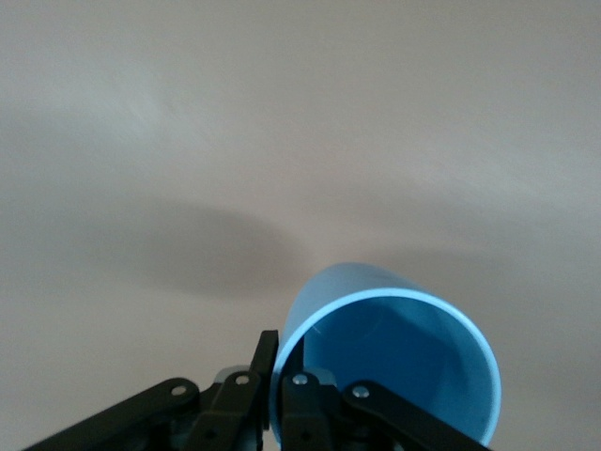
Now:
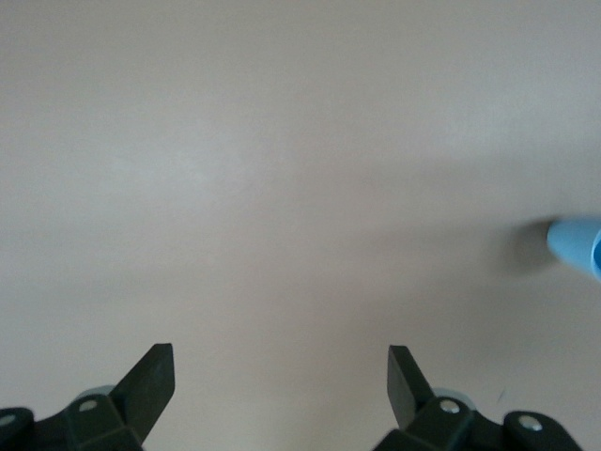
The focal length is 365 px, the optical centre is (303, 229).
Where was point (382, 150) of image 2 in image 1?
[304, 170]
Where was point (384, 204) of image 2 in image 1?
[280, 256]
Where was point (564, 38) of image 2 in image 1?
out of view
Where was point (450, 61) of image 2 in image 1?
[458, 64]
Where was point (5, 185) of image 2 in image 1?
out of view
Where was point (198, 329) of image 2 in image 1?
out of view
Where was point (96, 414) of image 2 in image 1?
on the gripper
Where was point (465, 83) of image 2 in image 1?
[469, 109]
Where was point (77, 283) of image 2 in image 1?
out of view
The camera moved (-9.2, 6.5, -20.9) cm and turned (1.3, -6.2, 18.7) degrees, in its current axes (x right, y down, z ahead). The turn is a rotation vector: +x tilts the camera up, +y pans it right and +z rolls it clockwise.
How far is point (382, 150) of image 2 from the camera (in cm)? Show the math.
In image 1: (304, 170)
Lens distortion: small
With the camera's turn undone = (304, 170) rotated by (-1.3, 6.2, -18.7) degrees = (325, 175)
Parallax in x = 325 - 382 = -57 px
Pixels from centre = 325 - 303 = 22 px
Depth = (focal length * move right - pixels from centre * move ahead) / parallax = (365 * (-9.2) - 22 * (-20.9)) / (-57) = (-3358 - (-459.8)) / (-57) = -2898.2 / (-57) = 50.8 cm
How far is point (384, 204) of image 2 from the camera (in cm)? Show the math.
In image 1: (280, 256)
Lens distortion: small
With the camera's turn undone = (280, 256) rotated by (-1.3, 6.2, -18.7) degrees = (330, 264)
Parallax in y = 264 - 204 = 60 px
Pixels from centre = 264 - 229 = 35 px
Depth = (focal length * move down - pixels from centre * move ahead) / parallax = (365 * 6.5 - 35 * (-20.9)) / 60 = (2372.5 - (-731.5)) / 60 = 3104 / 60 = 51.7 cm
